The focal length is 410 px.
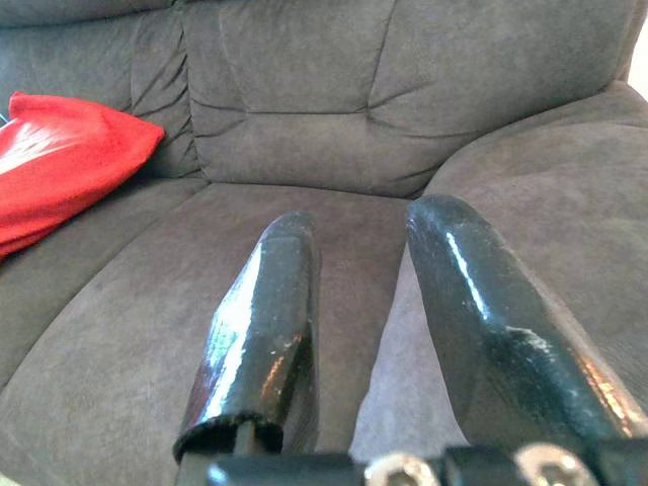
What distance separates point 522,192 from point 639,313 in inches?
6.44

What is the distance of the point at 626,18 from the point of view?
48.2cm

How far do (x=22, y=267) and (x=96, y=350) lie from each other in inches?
10.48

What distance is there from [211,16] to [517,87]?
1.699ft

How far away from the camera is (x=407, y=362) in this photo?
331mm

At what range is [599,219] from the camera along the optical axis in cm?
33.8

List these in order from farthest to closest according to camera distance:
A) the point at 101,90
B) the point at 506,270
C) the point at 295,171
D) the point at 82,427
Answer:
the point at 101,90 → the point at 295,171 → the point at 82,427 → the point at 506,270

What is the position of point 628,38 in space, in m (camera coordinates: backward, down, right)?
(-0.496, -0.241, 0.374)

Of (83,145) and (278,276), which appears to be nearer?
(278,276)

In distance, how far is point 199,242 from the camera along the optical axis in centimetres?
61.5

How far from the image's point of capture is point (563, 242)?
32.9 cm

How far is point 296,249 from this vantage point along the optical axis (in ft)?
0.235

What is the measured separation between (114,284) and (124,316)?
8.1cm

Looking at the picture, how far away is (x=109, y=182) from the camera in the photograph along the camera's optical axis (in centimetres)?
76.0

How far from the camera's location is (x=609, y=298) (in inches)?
11.06

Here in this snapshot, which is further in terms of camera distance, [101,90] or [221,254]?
[101,90]

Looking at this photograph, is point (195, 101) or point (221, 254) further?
point (195, 101)

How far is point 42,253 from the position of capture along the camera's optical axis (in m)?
0.668

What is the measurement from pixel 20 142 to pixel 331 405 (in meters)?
0.830

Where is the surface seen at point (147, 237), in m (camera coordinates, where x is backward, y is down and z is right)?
(-0.674, 0.002, -0.292)

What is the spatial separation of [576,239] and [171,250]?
20.53 inches

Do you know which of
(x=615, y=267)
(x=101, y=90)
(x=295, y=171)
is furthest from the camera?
(x=101, y=90)

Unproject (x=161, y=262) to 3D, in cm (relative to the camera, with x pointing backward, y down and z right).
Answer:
(-59.5, 3.9, -23.7)
